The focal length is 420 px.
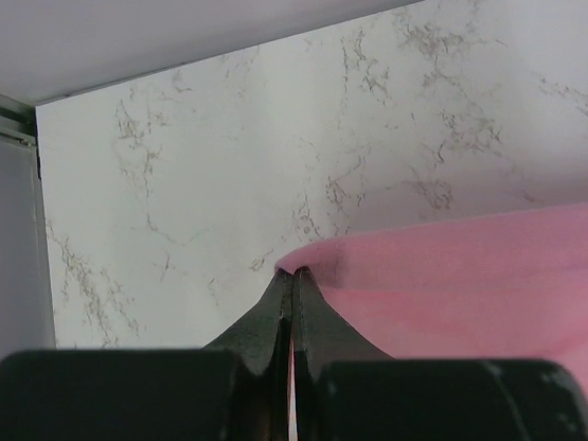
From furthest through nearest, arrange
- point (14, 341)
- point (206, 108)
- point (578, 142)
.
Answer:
1. point (14, 341)
2. point (206, 108)
3. point (578, 142)

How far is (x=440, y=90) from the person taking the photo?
0.27m

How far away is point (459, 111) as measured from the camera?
0.880 feet

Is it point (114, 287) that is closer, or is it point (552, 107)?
point (552, 107)

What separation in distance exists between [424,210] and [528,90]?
98 mm

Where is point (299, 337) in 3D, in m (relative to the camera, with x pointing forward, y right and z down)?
(0.086, 0.001, 0.024)

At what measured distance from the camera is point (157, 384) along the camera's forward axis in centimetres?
3.2

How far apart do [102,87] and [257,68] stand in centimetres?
13.6

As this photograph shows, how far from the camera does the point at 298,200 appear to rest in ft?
0.95

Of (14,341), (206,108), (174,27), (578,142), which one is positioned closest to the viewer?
(578,142)

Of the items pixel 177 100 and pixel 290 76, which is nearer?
pixel 290 76

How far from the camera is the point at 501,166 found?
260 mm

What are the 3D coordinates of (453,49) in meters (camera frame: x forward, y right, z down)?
(0.272, 0.105, -0.113)

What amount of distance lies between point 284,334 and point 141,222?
0.26 m

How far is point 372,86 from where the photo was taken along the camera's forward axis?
284mm

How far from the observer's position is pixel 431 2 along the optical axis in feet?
0.91

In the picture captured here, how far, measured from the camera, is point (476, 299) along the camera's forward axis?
0.25 metres

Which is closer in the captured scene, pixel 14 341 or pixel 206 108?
pixel 206 108

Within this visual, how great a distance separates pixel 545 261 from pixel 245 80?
23.2 centimetres

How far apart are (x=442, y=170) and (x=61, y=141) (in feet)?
0.98

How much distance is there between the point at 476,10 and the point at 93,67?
11.08 inches

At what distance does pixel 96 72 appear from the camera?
33.1cm

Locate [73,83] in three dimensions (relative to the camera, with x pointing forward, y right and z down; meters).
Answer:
(0.342, -0.182, -0.113)
